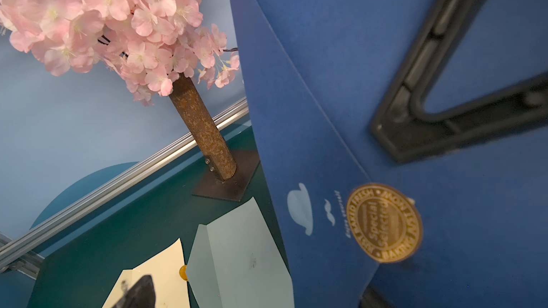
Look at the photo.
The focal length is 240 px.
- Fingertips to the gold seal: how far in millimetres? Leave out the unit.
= 54
